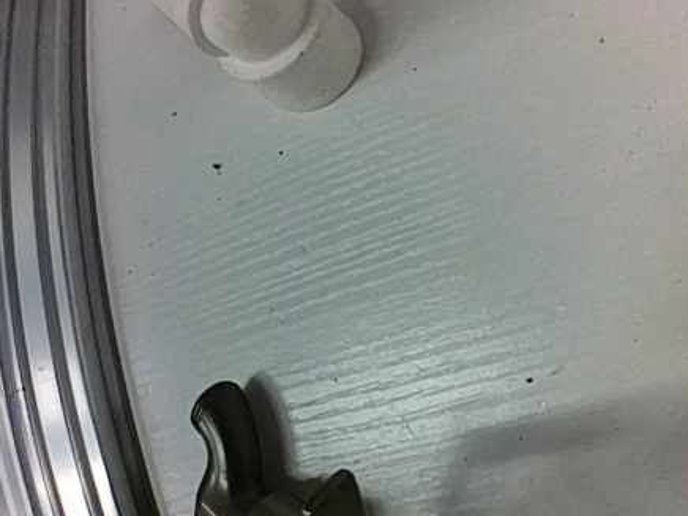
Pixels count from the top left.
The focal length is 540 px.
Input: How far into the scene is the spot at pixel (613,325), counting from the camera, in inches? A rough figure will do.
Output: 5 in
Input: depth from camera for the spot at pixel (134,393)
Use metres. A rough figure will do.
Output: 0.20 m
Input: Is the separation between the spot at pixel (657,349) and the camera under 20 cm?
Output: yes
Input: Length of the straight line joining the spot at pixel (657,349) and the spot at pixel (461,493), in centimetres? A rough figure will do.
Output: 7 cm
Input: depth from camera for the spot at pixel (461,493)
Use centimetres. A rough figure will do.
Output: 14 cm
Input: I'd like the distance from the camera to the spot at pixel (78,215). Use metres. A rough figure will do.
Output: 0.21 m
